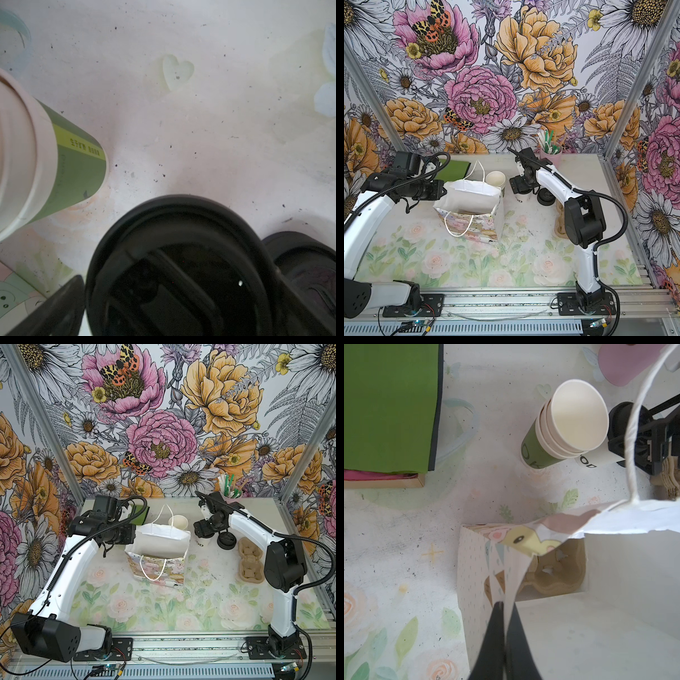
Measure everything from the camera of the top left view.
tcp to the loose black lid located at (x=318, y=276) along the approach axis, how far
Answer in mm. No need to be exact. 39 mm
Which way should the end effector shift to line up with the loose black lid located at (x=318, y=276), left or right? right
